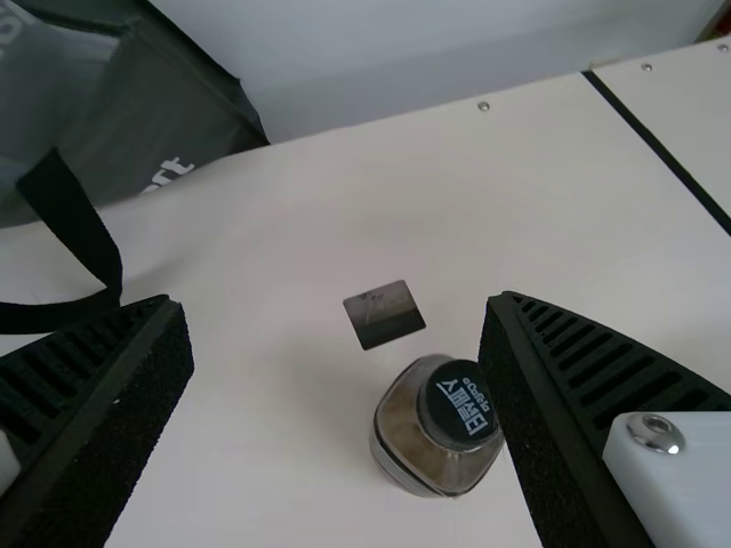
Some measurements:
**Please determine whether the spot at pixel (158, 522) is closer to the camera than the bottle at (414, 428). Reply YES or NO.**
NO.

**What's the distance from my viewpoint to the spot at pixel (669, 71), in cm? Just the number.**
59.6

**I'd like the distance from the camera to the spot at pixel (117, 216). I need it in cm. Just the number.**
42.8

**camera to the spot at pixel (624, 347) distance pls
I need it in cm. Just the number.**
9.0

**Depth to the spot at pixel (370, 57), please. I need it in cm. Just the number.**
66.6

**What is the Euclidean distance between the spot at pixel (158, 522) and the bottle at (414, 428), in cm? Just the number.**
21.8

